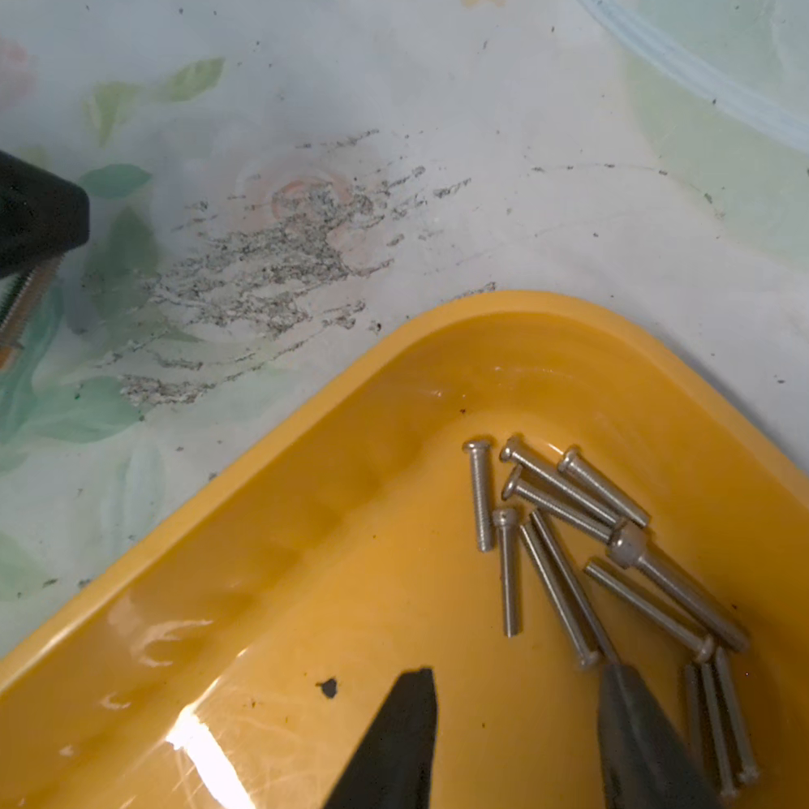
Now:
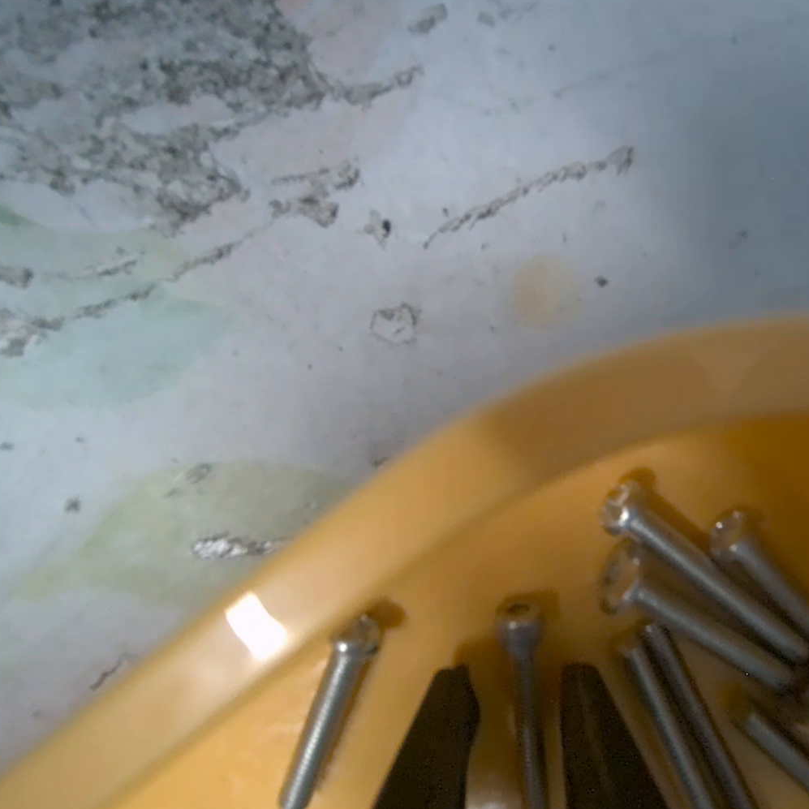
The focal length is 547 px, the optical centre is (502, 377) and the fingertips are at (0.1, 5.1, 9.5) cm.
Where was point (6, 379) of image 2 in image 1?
[183, 414]
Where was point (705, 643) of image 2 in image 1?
[559, 514]
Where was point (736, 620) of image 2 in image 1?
[577, 504]
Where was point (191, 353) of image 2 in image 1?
[281, 392]
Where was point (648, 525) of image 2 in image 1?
[523, 456]
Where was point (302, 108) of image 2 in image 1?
[338, 280]
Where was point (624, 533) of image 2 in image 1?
[510, 460]
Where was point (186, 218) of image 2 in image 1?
[281, 331]
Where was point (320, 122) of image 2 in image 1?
[346, 285]
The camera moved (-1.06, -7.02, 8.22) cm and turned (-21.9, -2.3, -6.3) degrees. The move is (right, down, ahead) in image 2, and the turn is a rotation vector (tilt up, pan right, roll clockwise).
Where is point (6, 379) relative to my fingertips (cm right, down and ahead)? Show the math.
In image 1: (183, 414)
Lens distortion: small
Without the rotation = (183, 414) rotated by (21.9, 2.3, 6.3) degrees = (203, 164)
Shift in y = 164 - 379 = -215 px
Pixels from centre = 164 - 377 = -213 px
Depth = (focal length · move down - pixels from centre · move ahead) / shift = (547 · (-7.02) - (-213) · 8.22) / (-215) = (-3839.94 - (-1750.86)) / (-215) = -2089.08 / (-215) = 9.7 cm
Right of the camera = (x - centre x) · depth / focal length = (6 - 502) · 9.7 / 547 = -8.8 cm
Down from the camera = (y - centre y) · depth / focal length = (379 - 377) · 9.7 / 547 = 0.0 cm
From the fingertips = (right, down, depth) - fingertips = (-8.8, 0.0, 9.7) - (0.1, 5.1, 9.5) = (-8.9, -5.1, 0.2) cm
Would closing now pinch that exact spot? no
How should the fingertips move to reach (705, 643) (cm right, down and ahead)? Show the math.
In image 1: (559, 514)
Lens distortion: small
Without the rotation = (559, 514) rotated by (21.9, 2.3, 6.3) degrees = (576, 309)
Shift in y = 309 - 643 = -334 px
Pixels from centre = 309 - 377 = -68 px
Depth = (focal length · move down - pixels from centre · move ahead) / shift = (547 · (-7.02) - (-68) · 8.22) / (-334) = (-3839.94 - (-558.96)) / (-334) = -3280.98 / (-334) = 9.8 cm
Right of the camera ≈ 3.6 cm
Down from the camera ≈ 4.4 cm
From the fingertips = (right, down, depth) - fingertips = (3.6, 4.4, 9.8) - (0.1, 5.1, 9.5) = (3.5, -0.7, 0.3) cm
Would closing now pinch that exact spot? maybe
